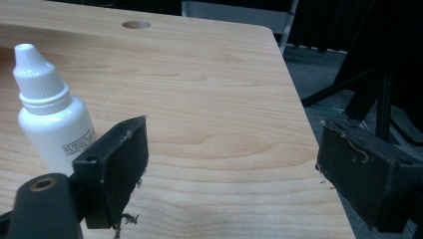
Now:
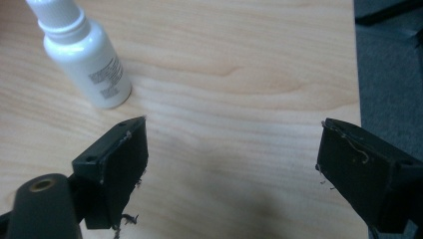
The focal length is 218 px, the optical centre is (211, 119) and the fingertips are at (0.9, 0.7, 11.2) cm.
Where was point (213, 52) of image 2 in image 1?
[186, 124]
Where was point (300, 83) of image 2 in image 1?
[269, 144]
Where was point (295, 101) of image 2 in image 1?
[268, 160]
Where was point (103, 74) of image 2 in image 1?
[78, 144]
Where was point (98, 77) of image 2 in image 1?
[72, 147]
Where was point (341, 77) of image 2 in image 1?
[301, 136]
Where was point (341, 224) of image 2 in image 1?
out of view
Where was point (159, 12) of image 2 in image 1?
[132, 95]
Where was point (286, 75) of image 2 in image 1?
[255, 138]
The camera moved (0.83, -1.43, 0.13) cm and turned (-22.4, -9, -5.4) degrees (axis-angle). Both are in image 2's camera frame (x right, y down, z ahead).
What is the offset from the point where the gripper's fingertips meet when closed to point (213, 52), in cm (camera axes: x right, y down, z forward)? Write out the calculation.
Match in image 1: (186, 124)
Lens distortion: small
Without the rotation = (186, 124) rotated by (22.4, 9, 5.4) degrees = (224, 34)
Disparity in y = 34 - 52 = -18 px
Pixels from centre = 34 - 119 = -85 px
Depth = (focal length * move down - pixels from centre * move ahead) / disparity = (218 * (-1.43) - (-85) * 0.13) / (-18) = (-311.74 - (-11.05)) / (-18) = -300.69 / (-18) = 16.7 cm
Right of the camera = (x - centre x) * depth / focal length = (213 - 211) * 16.7 / 218 = 0.2 cm
Down from the camera = (y - centre y) * depth / focal length = (52 - 119) * 16.7 / 218 = -5.1 cm
From the fingertips = (right, down, depth) - fingertips = (0.2, -5.1, 16.7) - (0.9, 0.7, 11.2) = (-0.7, -5.8, 5.5) cm
If I closed now, would that point be between the fingertips? no
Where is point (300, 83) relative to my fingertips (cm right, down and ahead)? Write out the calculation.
Match in image 1: (269, 144)
Lens distortion: small
Without the rotation = (269, 144) rotated by (22.4, 9, 5.4) degrees = (312, 64)
Disparity in y = 64 - 83 = -19 px
Pixels from centre = 64 - 119 = -55 px
Depth = (focal length * move down - pixels from centre * move ahead) / disparity = (218 * (-1.43) - (-55) * 0.13) / (-19) = (-311.74 - (-7.15)) / (-19) = -304.59 / (-19) = 16.0 cm
Right of the camera = (x - centre x) * depth / focal length = (300 - 211) * 16.0 / 218 = 6.5 cm
Down from the camera = (y - centre y) * depth / focal length = (83 - 119) * 16.0 / 218 = -2.6 cm
From the fingertips = (right, down, depth) - fingertips = (6.5, -2.6, 16.0) - (0.9, 0.7, 11.2) = (5.6, -3.3, 4.8) cm
If I closed now, would that point be between the fingertips? no
